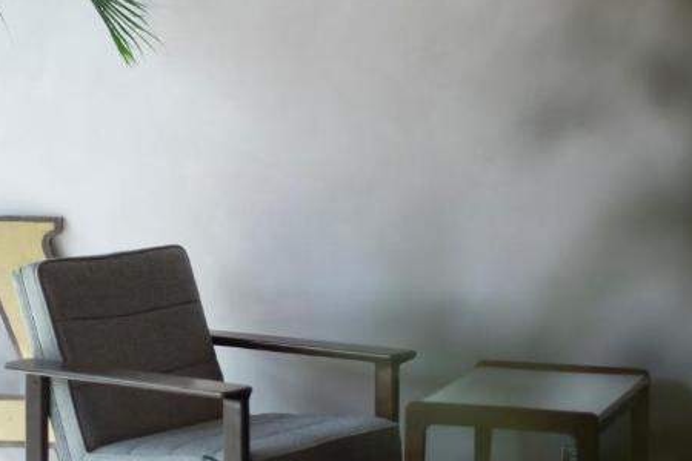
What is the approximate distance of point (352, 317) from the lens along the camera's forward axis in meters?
4.58

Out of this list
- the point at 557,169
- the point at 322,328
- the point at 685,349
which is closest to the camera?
the point at 685,349

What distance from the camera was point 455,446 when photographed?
15.0 ft

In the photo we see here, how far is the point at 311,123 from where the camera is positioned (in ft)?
15.1

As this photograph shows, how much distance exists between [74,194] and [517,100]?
4.28 m

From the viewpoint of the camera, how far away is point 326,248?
463 centimetres

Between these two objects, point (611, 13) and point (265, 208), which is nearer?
point (611, 13)

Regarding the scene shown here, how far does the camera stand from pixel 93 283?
166 inches

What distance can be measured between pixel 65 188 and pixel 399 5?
114cm

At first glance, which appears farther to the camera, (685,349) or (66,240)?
(66,240)

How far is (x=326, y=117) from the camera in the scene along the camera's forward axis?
4.60m

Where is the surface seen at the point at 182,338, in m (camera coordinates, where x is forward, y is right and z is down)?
(4.30, -0.44, 0.29)

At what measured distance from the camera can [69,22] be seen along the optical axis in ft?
15.5

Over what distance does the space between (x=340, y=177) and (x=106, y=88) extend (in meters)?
0.76

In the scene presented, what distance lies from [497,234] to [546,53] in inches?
156

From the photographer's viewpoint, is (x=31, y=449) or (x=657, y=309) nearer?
(x=657, y=309)

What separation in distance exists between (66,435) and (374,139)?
4.01 ft

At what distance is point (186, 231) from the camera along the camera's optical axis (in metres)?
4.72

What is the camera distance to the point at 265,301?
15.4ft

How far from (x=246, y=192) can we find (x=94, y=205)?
1.56 feet

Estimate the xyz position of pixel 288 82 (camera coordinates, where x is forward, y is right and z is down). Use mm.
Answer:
(4618, -167, -430)

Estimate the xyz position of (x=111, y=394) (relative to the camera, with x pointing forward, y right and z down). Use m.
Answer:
(4.13, -0.61, 0.42)

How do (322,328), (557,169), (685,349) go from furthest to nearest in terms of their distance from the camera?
(322,328)
(557,169)
(685,349)
